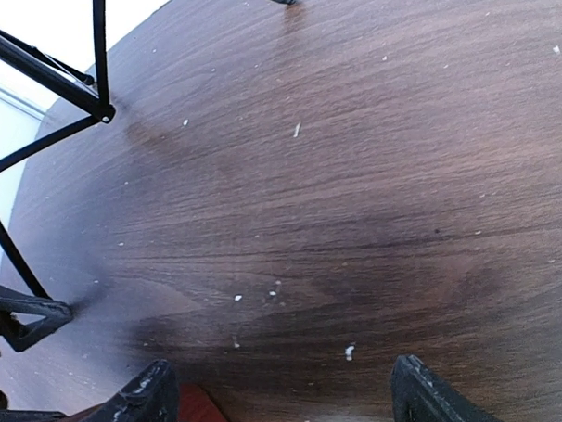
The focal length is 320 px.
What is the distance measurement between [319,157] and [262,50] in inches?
4.60

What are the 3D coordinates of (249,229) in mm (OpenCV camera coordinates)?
(-18, 10, 176)

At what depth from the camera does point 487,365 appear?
0.097 metres

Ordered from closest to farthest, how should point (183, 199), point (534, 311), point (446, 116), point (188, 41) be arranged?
point (534, 311) < point (446, 116) < point (183, 199) < point (188, 41)

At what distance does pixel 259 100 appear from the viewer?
0.206m

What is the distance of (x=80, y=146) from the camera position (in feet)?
1.192

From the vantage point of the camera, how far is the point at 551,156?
4.15 inches

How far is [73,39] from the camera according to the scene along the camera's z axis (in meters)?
0.440

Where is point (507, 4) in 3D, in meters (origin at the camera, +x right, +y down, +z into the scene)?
(0.145, -0.131, 0.133)

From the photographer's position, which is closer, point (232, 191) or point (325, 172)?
point (325, 172)

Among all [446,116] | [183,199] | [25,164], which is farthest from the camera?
[25,164]

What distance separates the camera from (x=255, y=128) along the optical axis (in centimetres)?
19.9

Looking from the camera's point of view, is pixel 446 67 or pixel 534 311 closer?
pixel 534 311

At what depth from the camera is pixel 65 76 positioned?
9.71 inches

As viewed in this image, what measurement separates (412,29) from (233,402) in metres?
0.242

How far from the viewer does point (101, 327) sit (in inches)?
8.62

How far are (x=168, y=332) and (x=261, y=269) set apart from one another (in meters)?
0.079

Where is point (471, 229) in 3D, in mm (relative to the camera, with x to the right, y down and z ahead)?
(82, 8, 118)

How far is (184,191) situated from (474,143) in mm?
182

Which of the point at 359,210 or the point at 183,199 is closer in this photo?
the point at 359,210

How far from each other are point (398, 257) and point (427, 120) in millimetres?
71

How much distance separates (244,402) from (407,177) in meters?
0.140

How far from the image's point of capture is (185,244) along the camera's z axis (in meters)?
0.197
